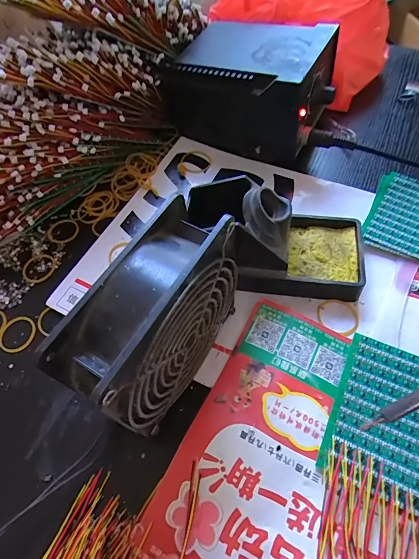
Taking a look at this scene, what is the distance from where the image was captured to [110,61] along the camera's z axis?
1.036 feet

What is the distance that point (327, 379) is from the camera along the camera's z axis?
260 mm

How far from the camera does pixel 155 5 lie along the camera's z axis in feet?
1.07

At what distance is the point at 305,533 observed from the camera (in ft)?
0.69

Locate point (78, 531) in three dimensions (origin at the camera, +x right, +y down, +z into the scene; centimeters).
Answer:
(-8.1, 15.5, 21.7)

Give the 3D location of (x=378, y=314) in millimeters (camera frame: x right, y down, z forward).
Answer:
(139, 29, 288)

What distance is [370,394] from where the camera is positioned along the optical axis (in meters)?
0.25

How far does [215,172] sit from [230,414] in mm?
254

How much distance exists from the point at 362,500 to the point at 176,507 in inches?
4.61

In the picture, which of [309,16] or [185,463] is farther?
[309,16]

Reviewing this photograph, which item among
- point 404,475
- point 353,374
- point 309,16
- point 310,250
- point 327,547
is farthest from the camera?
point 309,16

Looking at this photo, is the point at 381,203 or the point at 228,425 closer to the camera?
the point at 228,425

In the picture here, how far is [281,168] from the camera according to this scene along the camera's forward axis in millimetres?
384

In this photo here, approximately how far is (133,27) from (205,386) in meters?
0.32

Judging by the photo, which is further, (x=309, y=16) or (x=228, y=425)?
(x=309, y=16)

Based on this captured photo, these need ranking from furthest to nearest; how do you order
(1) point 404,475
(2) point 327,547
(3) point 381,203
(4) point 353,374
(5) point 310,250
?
1. (3) point 381,203
2. (5) point 310,250
3. (4) point 353,374
4. (1) point 404,475
5. (2) point 327,547

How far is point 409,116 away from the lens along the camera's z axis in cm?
42.5

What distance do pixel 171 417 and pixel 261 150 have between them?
28.5cm

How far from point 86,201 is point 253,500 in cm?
30.7

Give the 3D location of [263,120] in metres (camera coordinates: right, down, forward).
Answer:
(0.055, -0.162, 0.358)

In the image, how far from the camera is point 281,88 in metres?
0.32

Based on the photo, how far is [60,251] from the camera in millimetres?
338

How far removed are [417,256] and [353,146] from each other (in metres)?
0.12
